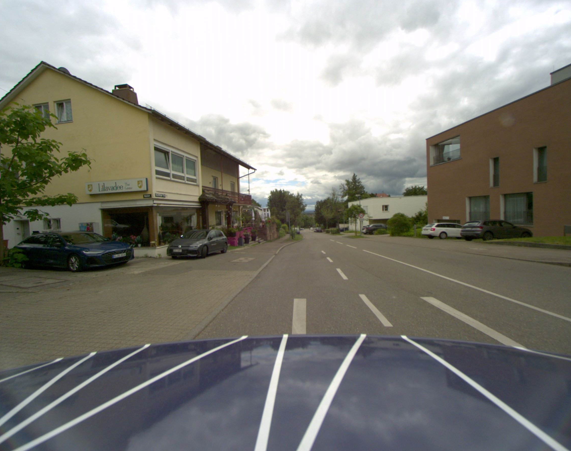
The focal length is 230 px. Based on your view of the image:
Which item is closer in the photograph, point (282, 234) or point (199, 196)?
point (199, 196)

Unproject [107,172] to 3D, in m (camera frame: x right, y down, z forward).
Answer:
(-8.93, -2.67, 11.48)

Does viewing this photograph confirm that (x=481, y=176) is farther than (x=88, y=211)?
Yes

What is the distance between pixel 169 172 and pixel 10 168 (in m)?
5.74

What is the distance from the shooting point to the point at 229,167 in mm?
23160

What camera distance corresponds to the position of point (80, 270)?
800cm

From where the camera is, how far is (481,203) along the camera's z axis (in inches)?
857

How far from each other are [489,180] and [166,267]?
26.0 meters

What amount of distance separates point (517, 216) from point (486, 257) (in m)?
12.8

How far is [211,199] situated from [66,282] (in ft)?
30.0

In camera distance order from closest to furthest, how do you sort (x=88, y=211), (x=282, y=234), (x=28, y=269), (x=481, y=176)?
(x=28, y=269)
(x=88, y=211)
(x=481, y=176)
(x=282, y=234)

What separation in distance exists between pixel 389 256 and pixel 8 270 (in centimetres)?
1569

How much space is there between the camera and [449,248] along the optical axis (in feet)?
46.4

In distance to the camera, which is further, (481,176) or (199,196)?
(481,176)

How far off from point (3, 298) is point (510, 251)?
1890 centimetres

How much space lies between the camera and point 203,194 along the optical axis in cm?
1549

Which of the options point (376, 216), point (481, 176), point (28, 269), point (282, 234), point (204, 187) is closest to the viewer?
point (28, 269)

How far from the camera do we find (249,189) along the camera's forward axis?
25078 mm

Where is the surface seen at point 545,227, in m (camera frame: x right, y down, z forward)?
(18.81, 0.11, 16.62)

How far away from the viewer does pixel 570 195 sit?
49.9ft

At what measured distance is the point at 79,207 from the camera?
39.4ft

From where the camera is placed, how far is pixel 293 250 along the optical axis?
1676cm

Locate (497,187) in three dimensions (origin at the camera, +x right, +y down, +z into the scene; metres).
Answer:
(18.16, -3.25, 19.61)
